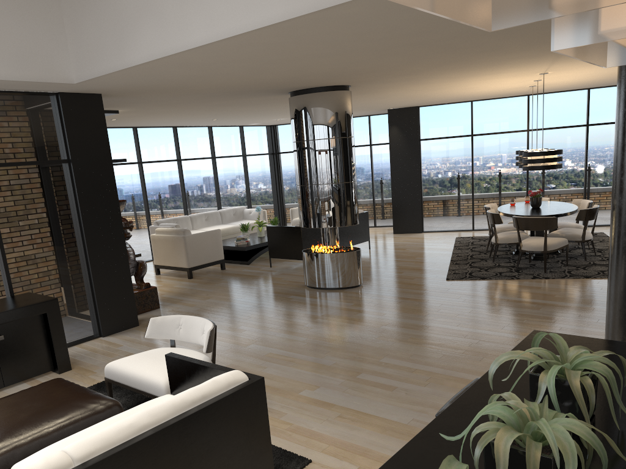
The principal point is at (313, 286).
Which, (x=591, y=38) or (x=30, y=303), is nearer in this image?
(x=591, y=38)

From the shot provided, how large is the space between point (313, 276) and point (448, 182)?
5.46 metres

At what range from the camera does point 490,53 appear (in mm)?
5500

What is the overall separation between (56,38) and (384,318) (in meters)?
4.36

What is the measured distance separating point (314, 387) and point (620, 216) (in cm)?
259

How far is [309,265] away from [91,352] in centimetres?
320

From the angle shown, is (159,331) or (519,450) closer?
(519,450)

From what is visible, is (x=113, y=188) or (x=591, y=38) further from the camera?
(x=113, y=188)

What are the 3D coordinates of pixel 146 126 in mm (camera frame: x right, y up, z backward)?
(-3406, 3263, -11034)

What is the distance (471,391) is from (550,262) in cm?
710

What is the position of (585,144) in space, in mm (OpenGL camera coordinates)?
(5465, 2841, -10806)

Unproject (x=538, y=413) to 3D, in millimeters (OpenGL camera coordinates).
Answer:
(511, -289, -1220)

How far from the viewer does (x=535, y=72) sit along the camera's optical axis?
290 inches

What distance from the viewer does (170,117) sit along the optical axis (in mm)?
9524

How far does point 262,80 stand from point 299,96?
47.7 inches

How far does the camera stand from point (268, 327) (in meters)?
6.21

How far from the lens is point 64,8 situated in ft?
16.6

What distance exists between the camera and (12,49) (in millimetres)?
4806

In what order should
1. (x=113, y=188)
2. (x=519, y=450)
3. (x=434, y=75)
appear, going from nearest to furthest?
1. (x=519, y=450)
2. (x=113, y=188)
3. (x=434, y=75)

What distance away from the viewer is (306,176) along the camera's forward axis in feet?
24.3

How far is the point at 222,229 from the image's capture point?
11651 millimetres

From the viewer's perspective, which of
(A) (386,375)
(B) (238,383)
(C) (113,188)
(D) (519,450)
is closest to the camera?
(D) (519,450)

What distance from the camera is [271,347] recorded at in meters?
5.51
